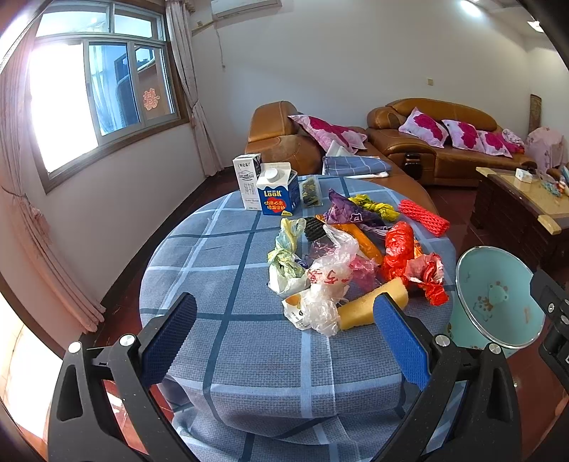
Which has the larger depth value, the surface at [170, 191] or the surface at [149, 180]? Format: JSON
Answer: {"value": "surface at [170, 191]"}
How far is the surface at [363, 251] from me, looking through this camera? Report lengths in metres. Format: JSON
Answer: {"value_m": 0.31}
The surface at [266, 116] — depth? Report lengths in metres. Format: JSON
Answer: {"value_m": 1.42}
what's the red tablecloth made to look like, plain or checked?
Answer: the tablecloth is actually blue, not red, and it has a checked pattern.
For this image, determine the depth of the spot near [221, 284]. Report lengths in metres. Format: JSON
Answer: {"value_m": 0.33}
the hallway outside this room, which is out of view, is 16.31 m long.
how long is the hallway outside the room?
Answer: 16.31 m
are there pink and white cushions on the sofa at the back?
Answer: yes, there are several pink and white cushions on it.
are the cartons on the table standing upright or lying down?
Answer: the cartons are standing upright.
